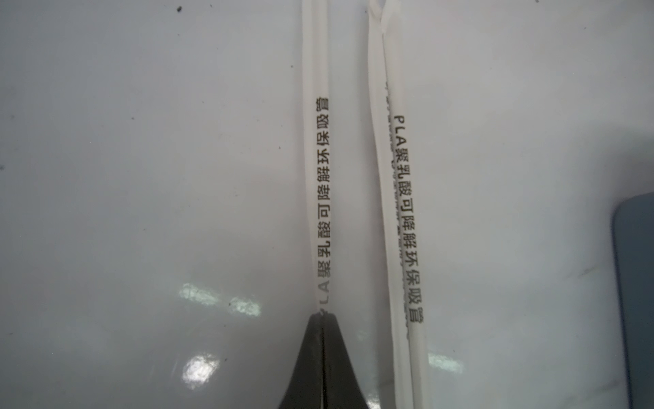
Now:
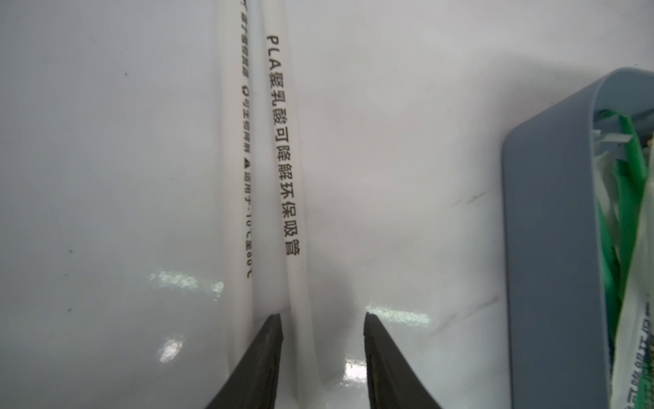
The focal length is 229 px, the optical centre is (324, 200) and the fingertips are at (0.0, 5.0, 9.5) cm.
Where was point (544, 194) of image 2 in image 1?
out of view
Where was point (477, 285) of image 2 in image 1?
[594, 367]
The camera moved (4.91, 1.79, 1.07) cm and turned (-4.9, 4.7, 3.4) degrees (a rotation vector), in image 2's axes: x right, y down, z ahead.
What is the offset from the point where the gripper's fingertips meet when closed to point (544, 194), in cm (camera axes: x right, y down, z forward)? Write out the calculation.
In image 1: out of view, so can't triangulate
Estimated depth ≈ 10.9 cm
Right of the camera = (x − centre x) × depth / focal length = (544 − 324) × 10.9 / 229 = 10.5 cm
Down from the camera = (y − centre y) × depth / focal length = (194 − 200) × 10.9 / 229 = -0.3 cm
Offset = (right, down, depth) − fingertips = (10.5, -0.3, 10.9) − (0.0, 5.0, 9.5) = (10.5, -5.3, 1.4) cm
Is that point where the fingertips would close? no
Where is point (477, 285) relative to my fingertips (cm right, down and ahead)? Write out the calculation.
In image 1: (594, 367)
Lens distortion: small
Corrected for the turn = (594, 367) rotated by (4.9, -4.7, -3.4) degrees = (549, 313)
Parallax in x = 549 − 477 = 72 px
Pixels from centre = 549 − 324 = 225 px
Depth = (focal length × move right − pixels from centre × move ahead) / parallax = (229 × 4.91 − 225 × 1.07) / 72 = (1124.39 − 240.75) / 72 = 883.64 / 72 = 12.3 cm
Right of the camera ≈ 8.3 cm
Down from the camera ≈ 4.3 cm
Offset = (right, down, depth) − fingertips = (8.3, 4.3, 12.3) − (0.0, 5.0, 9.5) = (8.3, -0.7, 2.8) cm
Is that point where the fingertips would close? no
